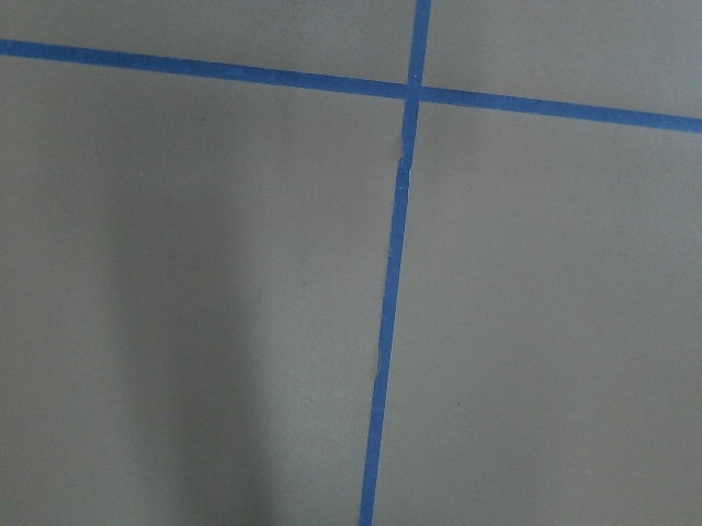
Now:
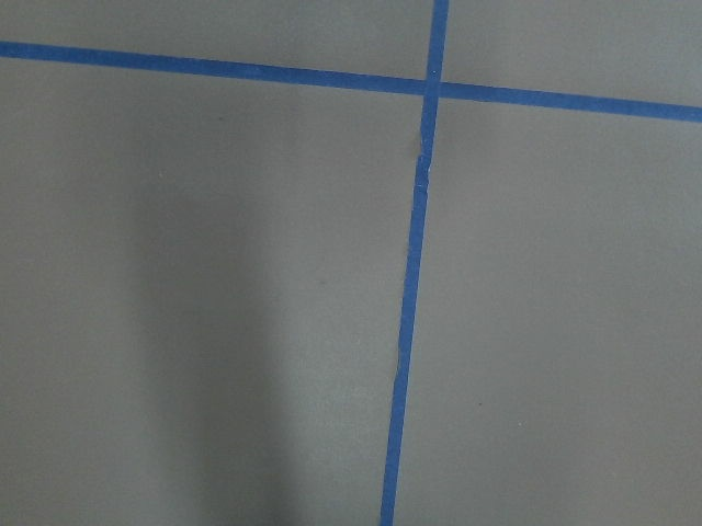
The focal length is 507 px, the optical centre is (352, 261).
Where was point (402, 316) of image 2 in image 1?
[382, 316]
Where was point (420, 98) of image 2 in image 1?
[401, 101]
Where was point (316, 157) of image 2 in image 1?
[298, 158]
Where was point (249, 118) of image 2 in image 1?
[232, 119]
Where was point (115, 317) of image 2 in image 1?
[94, 316]
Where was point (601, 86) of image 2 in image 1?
[578, 92]
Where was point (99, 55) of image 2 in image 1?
[80, 53]
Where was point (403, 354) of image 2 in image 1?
[383, 354]
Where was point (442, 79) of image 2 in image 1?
[423, 83]
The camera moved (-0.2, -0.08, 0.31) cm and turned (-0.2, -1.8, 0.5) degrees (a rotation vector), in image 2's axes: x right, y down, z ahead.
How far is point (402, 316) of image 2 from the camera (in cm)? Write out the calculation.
Same point in image 1: (382, 316)
Lens distortion: small
Without the rotation = (382, 316) rotated by (0.2, 1.8, -0.5) degrees = (398, 314)
Shift in x = 398 - 402 = -4 px, too small to triangulate
Depth by eye ~ 36.3 cm
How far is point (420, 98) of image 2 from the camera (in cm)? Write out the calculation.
Same point in image 1: (401, 101)
Lens distortion: small
Without the rotation = (401, 101) rotated by (0.2, 1.8, -0.5) degrees = (416, 98)
Shift in x = 416 - 420 = -4 px, too small to triangulate
Depth by eye ~ 34.3 cm
